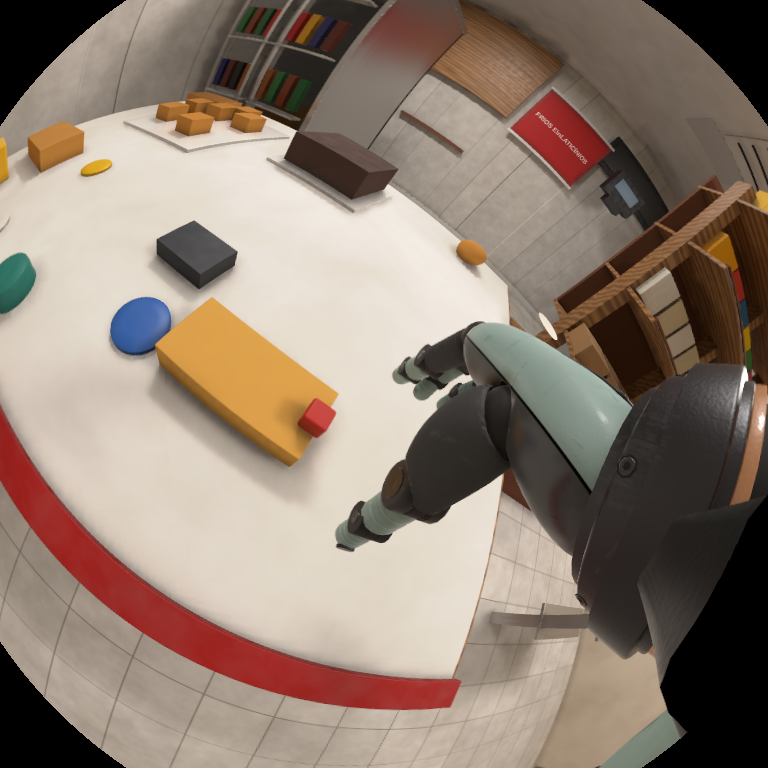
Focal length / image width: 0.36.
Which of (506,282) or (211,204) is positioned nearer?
(211,204)

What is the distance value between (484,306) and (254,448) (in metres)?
0.853

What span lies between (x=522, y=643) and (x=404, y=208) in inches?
106.94

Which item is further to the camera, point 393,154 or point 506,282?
point 506,282

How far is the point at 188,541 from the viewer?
0.225 metres

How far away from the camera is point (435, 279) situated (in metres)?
0.790

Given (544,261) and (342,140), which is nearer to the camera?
(342,140)

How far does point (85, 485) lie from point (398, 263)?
0.804 metres

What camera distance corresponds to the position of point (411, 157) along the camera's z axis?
9.533 ft

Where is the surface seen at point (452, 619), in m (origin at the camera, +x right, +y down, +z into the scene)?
(0.114, 0.393, 0.338)

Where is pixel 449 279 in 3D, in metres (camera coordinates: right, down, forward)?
(0.213, -0.340, 0.847)

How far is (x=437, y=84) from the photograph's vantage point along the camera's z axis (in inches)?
78.86

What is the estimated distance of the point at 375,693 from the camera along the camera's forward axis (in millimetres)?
209

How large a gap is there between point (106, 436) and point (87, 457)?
0.128 feet

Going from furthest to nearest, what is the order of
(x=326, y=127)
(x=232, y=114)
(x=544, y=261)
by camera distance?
(x=544, y=261), (x=326, y=127), (x=232, y=114)

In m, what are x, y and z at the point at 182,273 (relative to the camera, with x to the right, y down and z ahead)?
(-0.331, -0.181, 0.349)

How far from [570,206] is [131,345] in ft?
14.140

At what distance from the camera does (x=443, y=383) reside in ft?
0.648

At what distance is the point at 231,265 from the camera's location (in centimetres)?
40.9

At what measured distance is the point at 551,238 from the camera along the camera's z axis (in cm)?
301.2

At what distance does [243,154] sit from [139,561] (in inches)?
41.48

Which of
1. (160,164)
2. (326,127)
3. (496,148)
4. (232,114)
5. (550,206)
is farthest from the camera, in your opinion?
(550,206)

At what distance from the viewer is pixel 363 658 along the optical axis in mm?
247
